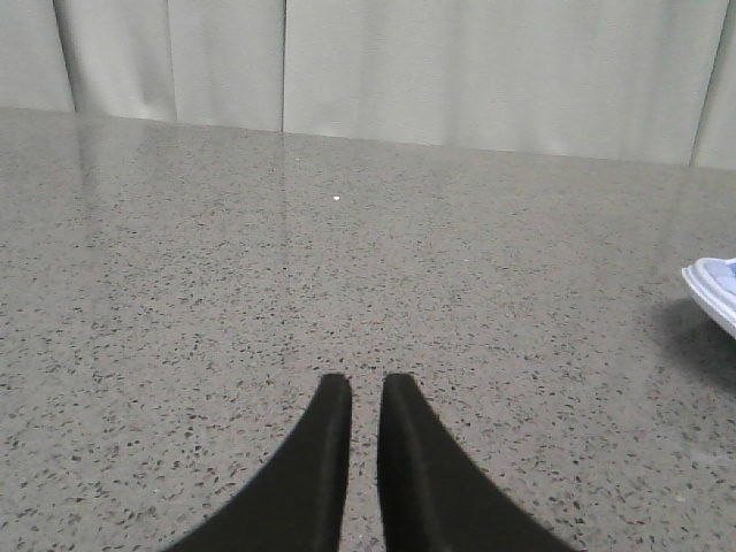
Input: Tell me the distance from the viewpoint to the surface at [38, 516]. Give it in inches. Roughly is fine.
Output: The depth is 7 inches.
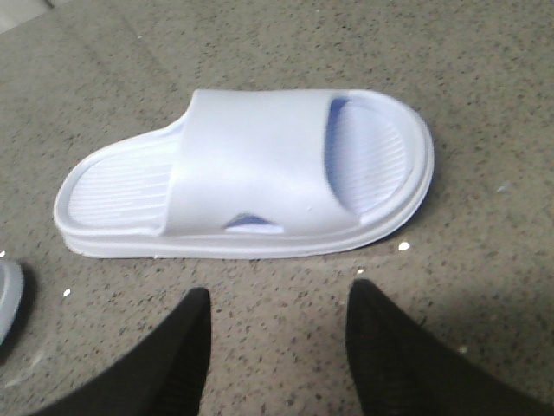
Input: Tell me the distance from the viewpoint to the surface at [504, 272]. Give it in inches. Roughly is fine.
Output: The depth is 7 inches.
